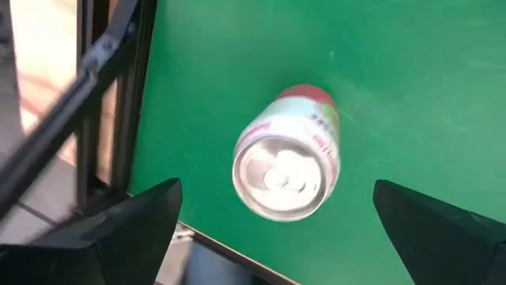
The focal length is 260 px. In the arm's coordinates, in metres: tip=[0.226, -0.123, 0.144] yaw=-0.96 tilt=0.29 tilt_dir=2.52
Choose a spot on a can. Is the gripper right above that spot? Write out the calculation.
Can: pixel (287, 161)
Where the gripper would land: (294, 145)
Gap right in the image ≈ -0.004 m
Gap up in the image ≈ -0.011 m
Image right, in the arm's axes = (cos(yaw), sin(yaw)) = (cos(-0.96), sin(-0.96)) = (0.574, -0.819)
Image up, in the arm's axes = (-sin(yaw), cos(yaw)) = (0.819, 0.574)
Move = gap right × image right + gap up × image up = -0.004 × (0.574, -0.819) + (-0.011) × (0.819, 0.574) = (-0.011, -0.003) m
Goal = tip + move = (0.226, -0.123) + (-0.011, -0.003) = (0.215, -0.126) m
Length of the move = √((-0.011)² + (-0.003)²) = 0.011 m
Lined up (within 0.02 m)? 0.011 < 0.02, so yes
